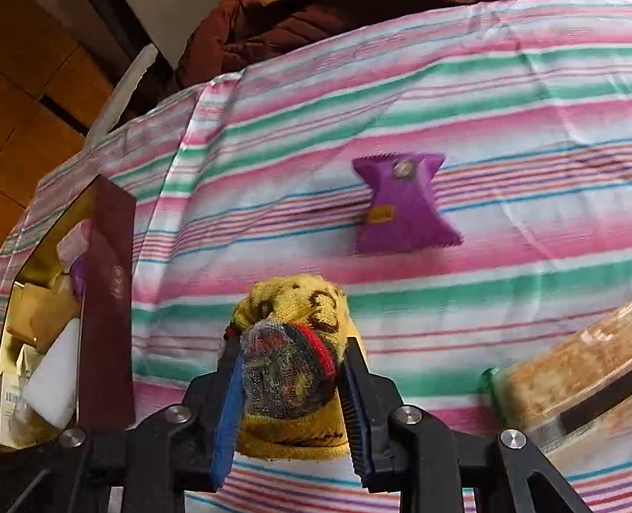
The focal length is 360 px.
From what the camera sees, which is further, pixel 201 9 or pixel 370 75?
pixel 201 9

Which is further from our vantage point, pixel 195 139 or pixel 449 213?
pixel 195 139

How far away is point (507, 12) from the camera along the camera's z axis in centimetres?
23.9

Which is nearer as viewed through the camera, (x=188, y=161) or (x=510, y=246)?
(x=510, y=246)

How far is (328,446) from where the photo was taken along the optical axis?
4.61 inches

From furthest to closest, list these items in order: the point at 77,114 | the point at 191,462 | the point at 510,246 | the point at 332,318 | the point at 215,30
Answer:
the point at 77,114, the point at 215,30, the point at 510,246, the point at 332,318, the point at 191,462

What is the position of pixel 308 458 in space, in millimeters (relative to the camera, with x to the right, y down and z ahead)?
(-2, 75, 116)

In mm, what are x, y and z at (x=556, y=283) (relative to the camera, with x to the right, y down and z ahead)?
(123, 14, 151)

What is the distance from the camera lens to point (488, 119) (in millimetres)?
208

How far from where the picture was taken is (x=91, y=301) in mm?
242

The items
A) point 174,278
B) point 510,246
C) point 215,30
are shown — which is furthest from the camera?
point 215,30

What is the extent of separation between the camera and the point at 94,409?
7.74 inches

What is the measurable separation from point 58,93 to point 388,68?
4.403 feet

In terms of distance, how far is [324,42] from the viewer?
33.8cm

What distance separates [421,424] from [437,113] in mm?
217

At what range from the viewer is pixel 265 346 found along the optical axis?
0.10m

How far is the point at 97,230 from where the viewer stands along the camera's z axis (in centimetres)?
28.5

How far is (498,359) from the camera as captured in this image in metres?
0.15

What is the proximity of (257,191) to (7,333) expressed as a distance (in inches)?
16.80

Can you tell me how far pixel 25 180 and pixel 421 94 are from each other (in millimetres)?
1258

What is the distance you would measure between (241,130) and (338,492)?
0.31 meters

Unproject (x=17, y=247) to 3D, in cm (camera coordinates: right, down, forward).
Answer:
(-73.3, -2.3, 64.6)

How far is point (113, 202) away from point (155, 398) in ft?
0.70
